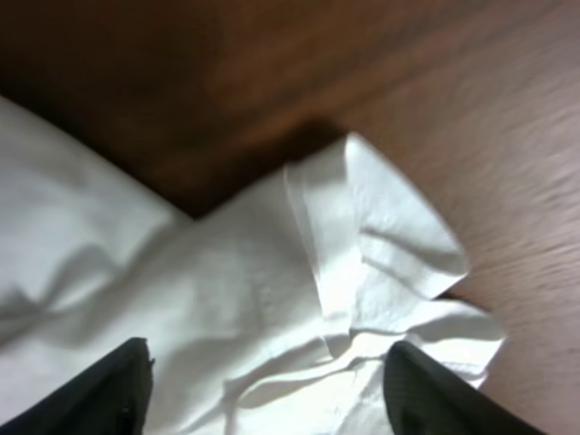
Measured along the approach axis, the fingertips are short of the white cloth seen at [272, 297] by four centimetres.
